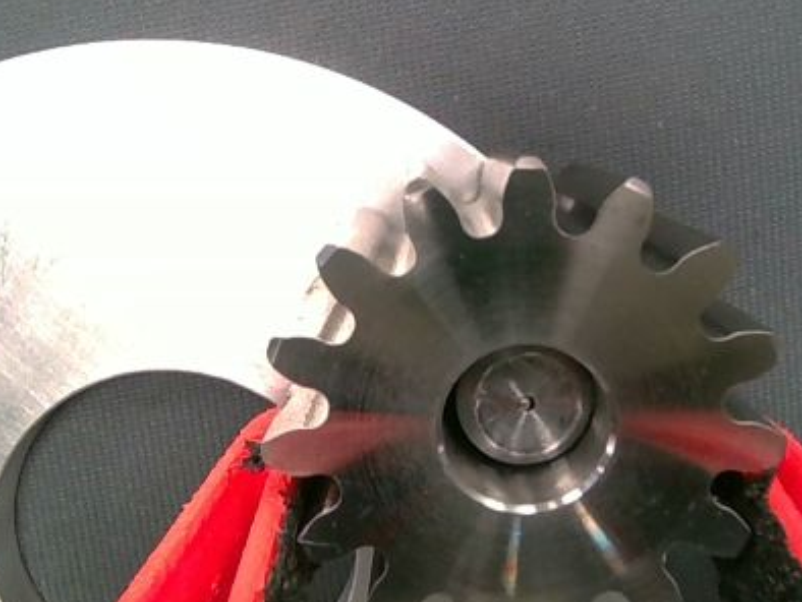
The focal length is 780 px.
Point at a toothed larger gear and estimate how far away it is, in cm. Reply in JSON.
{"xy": [524, 434], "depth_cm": 7.5}
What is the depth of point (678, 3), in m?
0.11
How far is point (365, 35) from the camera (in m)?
0.11
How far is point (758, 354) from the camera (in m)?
0.07
